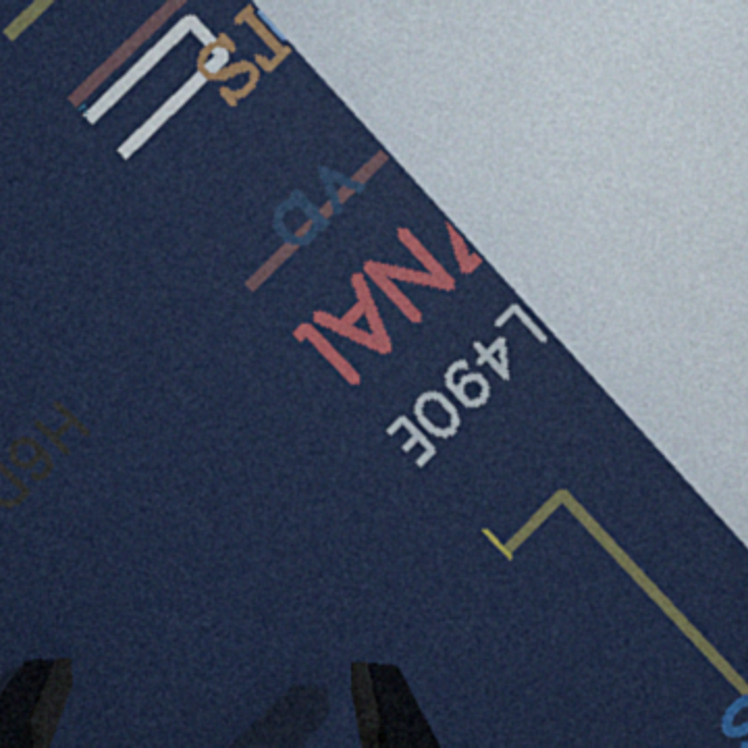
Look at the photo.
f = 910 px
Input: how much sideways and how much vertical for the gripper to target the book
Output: 1.7 cm left and 3.9 cm up
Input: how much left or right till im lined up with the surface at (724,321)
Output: 9.2 cm right
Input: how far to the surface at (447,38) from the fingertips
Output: 11.2 cm
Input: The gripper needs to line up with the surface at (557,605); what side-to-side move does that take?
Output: 5.5 cm right
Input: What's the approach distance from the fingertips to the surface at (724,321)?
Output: 4.1 cm
